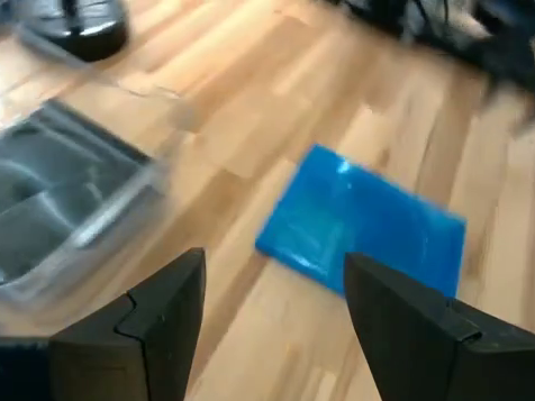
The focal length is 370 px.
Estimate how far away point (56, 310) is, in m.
0.259
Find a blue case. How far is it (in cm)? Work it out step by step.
Pixel: (344, 212)
Edge pixels: (283, 195), (457, 285)
Apparent size = √((457 - 283)² + (285 - 195)²) = 196 px
Physical size ≈ 18.3 cm
Depth = focal length · physical size / apparent size = 370 · 18.3 / 196 = 34.5 cm
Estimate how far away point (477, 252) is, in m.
0.374
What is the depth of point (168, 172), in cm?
34.6
